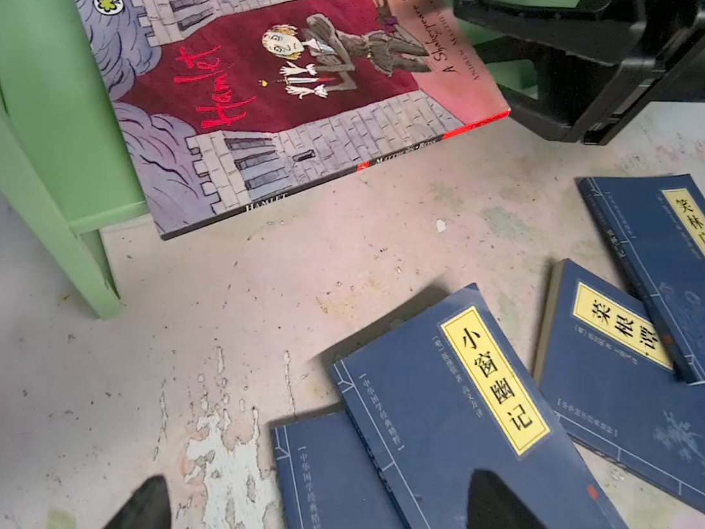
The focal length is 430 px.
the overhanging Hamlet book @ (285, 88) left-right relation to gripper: left
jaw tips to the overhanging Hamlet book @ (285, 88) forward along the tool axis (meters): 0.171
